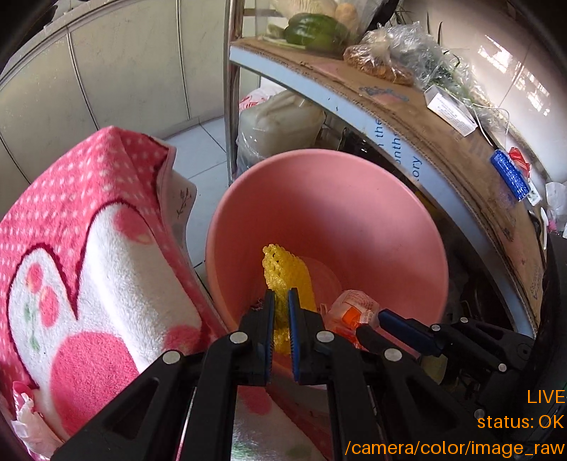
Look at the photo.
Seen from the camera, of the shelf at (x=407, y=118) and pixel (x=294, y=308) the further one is the shelf at (x=407, y=118).
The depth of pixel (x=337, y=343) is 73 millimeters.
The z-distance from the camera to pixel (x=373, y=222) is 268 millimeters.
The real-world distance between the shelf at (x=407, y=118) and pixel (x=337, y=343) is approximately 224 millimeters.
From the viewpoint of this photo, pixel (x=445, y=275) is 165 millimeters away.
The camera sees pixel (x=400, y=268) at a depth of 242 millimeters.
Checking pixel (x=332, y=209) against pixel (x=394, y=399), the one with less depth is pixel (x=394, y=399).
